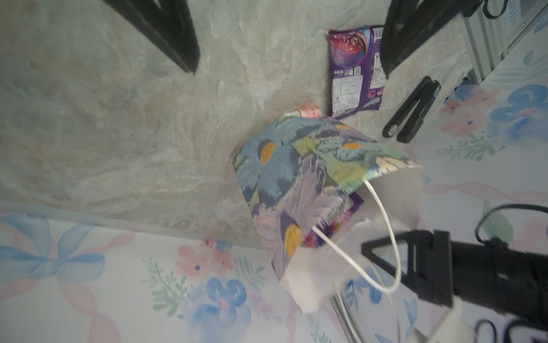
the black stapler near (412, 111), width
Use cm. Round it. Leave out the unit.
6
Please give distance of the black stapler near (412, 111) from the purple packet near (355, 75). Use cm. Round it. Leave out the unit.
21
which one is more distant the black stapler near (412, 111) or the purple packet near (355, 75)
black stapler
